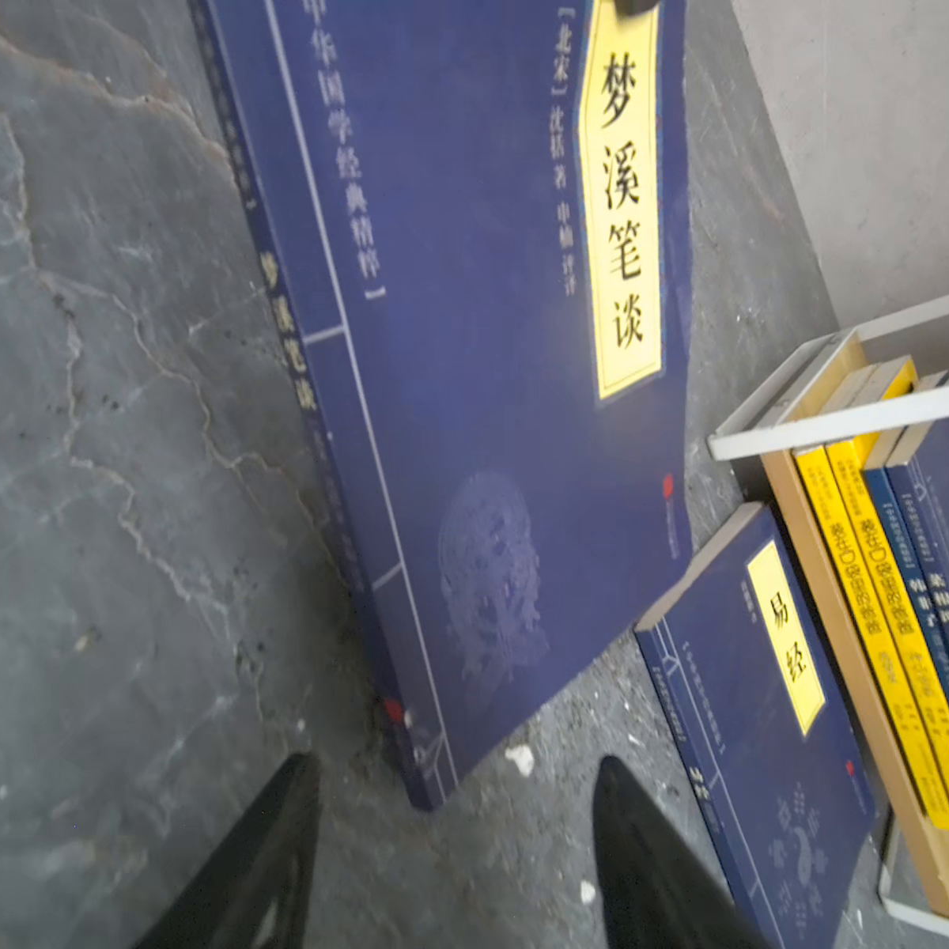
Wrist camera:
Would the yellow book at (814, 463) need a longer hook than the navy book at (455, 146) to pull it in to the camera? yes
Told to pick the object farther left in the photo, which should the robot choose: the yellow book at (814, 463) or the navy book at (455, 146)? the navy book
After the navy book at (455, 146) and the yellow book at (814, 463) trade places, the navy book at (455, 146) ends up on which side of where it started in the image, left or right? right
